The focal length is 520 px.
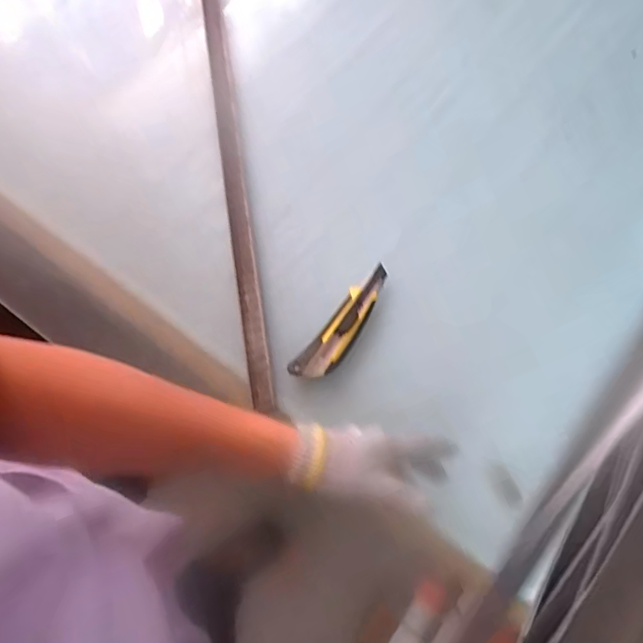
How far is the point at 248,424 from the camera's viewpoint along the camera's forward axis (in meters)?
0.411

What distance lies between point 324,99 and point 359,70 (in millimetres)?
68

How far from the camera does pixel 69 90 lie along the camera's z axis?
0.784 m

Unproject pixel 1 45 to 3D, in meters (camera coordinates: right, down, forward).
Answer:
(-0.447, -0.386, 0.750)

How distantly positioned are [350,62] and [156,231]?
1.160 ft

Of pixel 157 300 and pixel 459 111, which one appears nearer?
pixel 157 300

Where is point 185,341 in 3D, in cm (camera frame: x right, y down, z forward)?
(-16.0, 2.3, 61.9)

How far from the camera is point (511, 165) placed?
696 mm

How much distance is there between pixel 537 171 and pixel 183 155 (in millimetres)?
469

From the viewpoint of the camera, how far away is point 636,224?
2.170 ft

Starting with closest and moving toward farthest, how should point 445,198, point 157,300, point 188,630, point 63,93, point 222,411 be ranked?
1. point 222,411
2. point 188,630
3. point 157,300
4. point 445,198
5. point 63,93

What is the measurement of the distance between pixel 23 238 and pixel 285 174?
0.331m

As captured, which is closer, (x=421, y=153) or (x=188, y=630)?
(x=188, y=630)

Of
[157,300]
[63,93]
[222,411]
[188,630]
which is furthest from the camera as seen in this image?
[63,93]

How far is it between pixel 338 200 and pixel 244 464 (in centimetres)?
37.4

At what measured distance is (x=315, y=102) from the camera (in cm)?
69.2

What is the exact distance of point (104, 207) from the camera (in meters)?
0.663

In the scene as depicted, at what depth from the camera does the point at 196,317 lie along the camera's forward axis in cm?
61.6

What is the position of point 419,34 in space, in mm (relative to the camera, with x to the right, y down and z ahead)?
(139, -405, 732)

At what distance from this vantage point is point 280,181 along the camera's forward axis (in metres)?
0.648

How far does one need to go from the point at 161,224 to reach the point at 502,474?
48.2 cm

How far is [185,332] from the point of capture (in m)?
0.616
